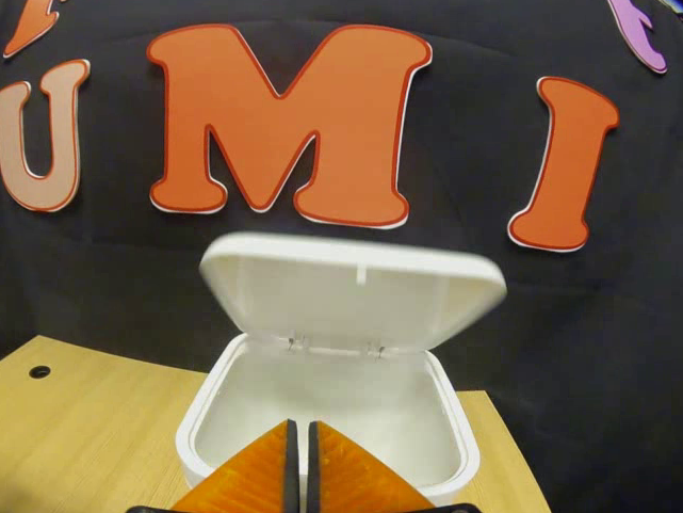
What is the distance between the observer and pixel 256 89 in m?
0.359

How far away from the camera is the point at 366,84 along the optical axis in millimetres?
361

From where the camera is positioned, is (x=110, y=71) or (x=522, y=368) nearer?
(x=110, y=71)

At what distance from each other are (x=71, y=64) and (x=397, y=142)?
1.674 ft

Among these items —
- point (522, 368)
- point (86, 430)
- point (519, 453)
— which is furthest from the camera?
point (522, 368)

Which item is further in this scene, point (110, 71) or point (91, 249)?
point (91, 249)

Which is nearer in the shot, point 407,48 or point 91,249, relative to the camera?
point 407,48

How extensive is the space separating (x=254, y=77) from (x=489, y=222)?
36.7cm

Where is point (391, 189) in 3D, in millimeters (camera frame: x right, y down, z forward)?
(63, -94, 413)

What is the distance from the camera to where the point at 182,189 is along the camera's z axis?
40.6 cm

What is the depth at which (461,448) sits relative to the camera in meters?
0.180

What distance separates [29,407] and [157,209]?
1.434ft

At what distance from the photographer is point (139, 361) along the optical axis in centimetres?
52.9

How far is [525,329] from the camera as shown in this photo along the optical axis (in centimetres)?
50.3

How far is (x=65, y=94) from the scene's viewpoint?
0.335 metres

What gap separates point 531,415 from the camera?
57.3cm

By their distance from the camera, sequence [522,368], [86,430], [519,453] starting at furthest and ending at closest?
1. [522,368]
2. [519,453]
3. [86,430]

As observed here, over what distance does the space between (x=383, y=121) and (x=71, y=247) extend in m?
0.528

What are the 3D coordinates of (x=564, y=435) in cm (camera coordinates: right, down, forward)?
(50.4, 41.7, 52.1)

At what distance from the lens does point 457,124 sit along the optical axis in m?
0.382

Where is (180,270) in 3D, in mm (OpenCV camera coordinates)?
(-232, 21, 455)

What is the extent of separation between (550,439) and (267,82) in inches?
35.25

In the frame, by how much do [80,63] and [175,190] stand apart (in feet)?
0.998
